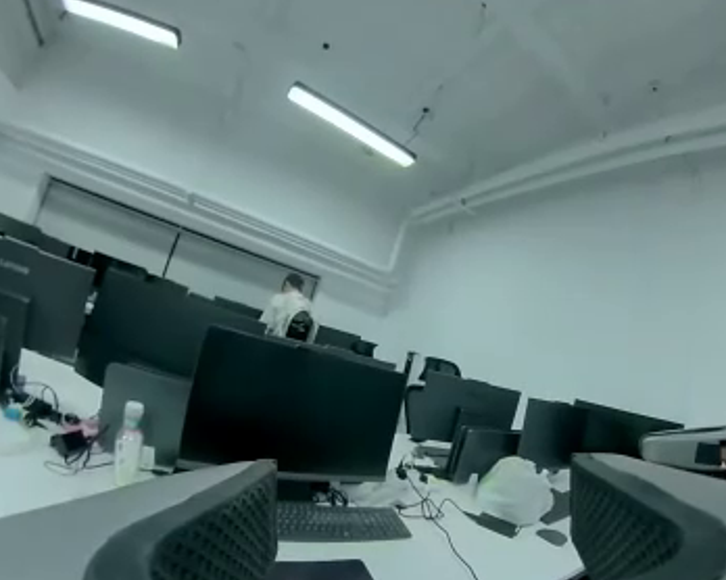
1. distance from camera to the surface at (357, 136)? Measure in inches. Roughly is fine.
101
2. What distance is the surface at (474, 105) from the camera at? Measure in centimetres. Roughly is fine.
244
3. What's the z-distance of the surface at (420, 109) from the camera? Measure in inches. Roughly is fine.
108
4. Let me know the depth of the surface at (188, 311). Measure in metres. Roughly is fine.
0.92
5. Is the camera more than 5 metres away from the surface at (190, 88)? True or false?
False.
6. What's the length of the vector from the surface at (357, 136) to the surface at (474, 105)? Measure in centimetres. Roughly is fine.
106
